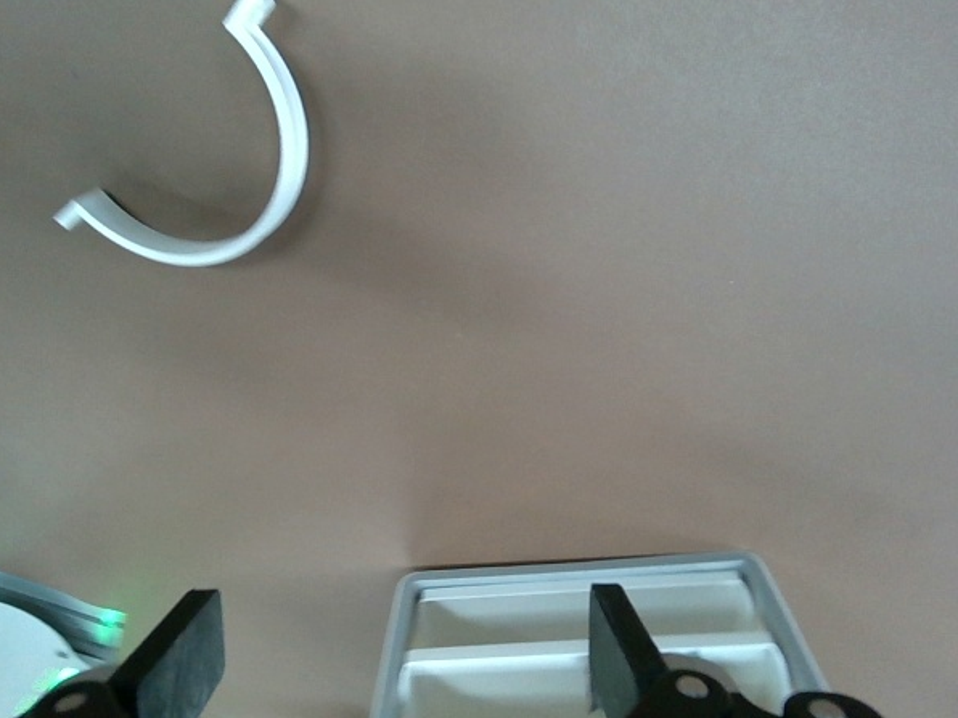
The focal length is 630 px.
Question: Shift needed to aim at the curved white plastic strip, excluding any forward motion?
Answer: About 3.7 in to the left and 9.3 in up.

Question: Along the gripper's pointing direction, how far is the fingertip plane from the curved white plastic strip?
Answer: Approximately 7.3 in.

